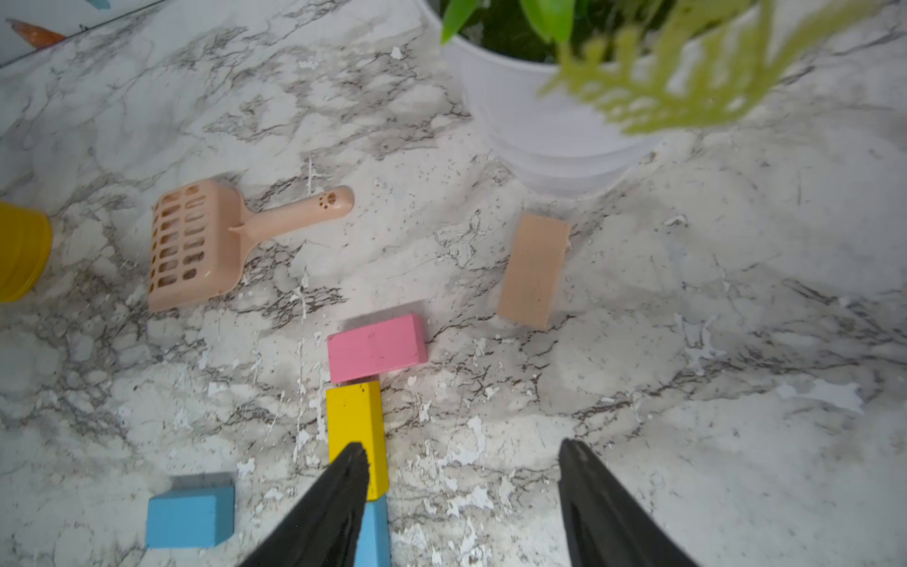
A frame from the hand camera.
Query: Which direction, right or left as seen by the camera, moves the pink block @ <382, 347> horizontally farther from the light blue rectangular block @ <190, 516>?
A) left
B) right
Result: B
Query: If a right-to-left scan line sweeps across the photo, does it pass the gripper after or before the yellow rectangular block @ <354, 402>?
A) after
B) before
Result: B
Query: If the image were flipped left-to-right, on which side of the light blue rectangular block @ <190, 516> would the pink block @ <382, 347> be, right or left?
A) right
B) left
Result: B
